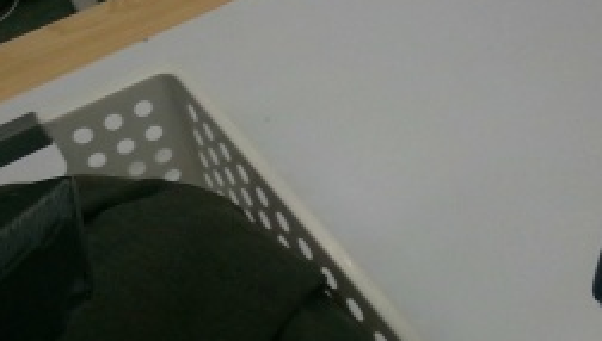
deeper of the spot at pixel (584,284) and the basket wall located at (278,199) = spot at pixel (584,284)
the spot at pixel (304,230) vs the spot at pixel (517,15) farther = spot at pixel (517,15)
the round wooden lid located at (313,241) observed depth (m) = Not visible.
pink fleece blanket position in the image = No pink fleece blanket in view.
